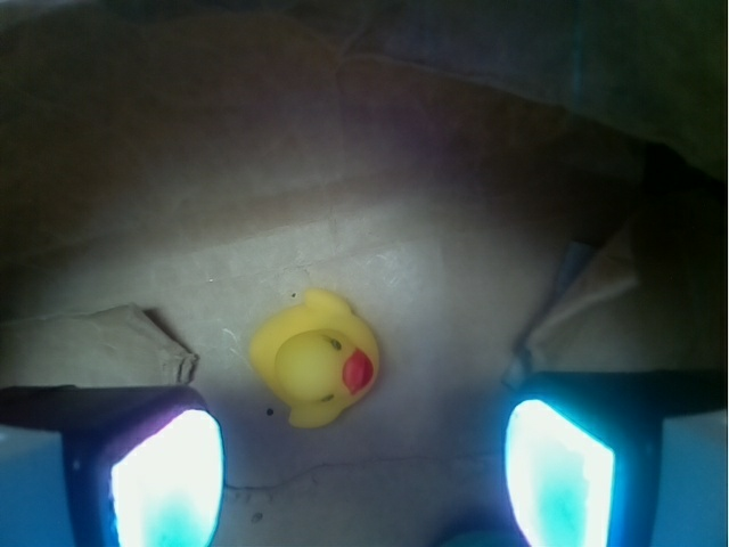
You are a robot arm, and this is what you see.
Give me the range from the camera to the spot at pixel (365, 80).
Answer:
Depth: 8.7 centimetres.
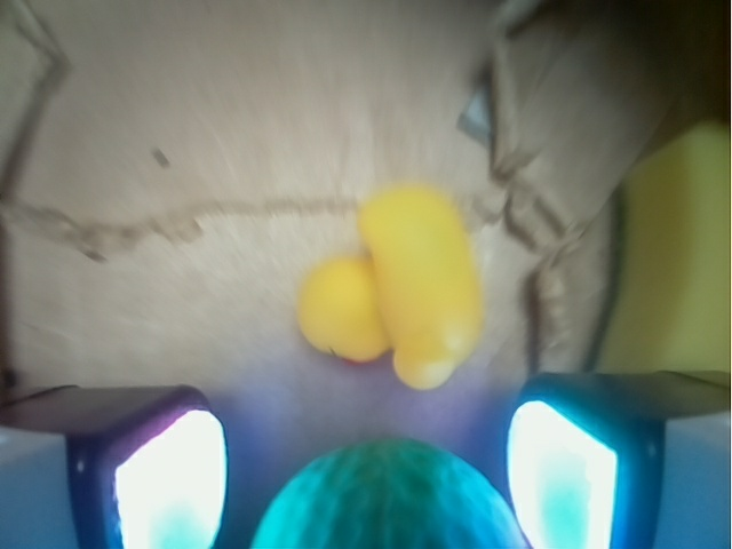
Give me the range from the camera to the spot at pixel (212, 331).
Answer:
Depth: 7.4 centimetres.
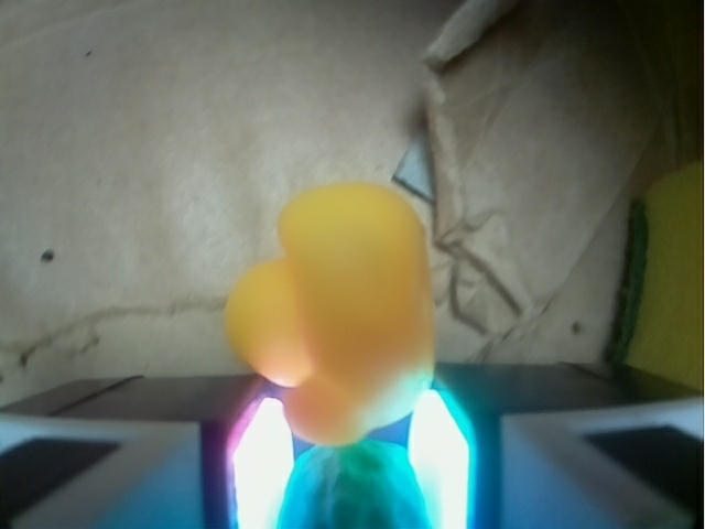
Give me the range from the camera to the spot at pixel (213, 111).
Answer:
Depth: 6.8 centimetres.
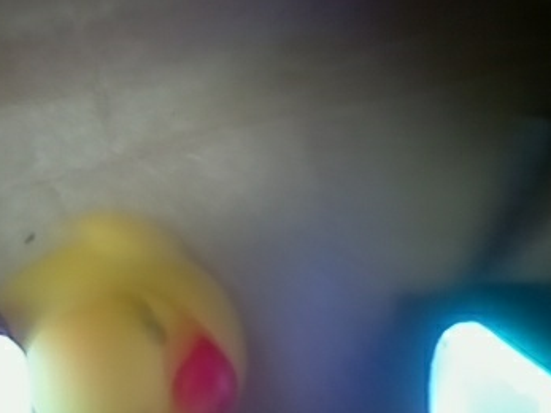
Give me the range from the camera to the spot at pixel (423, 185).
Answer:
Depth: 8.7 centimetres.
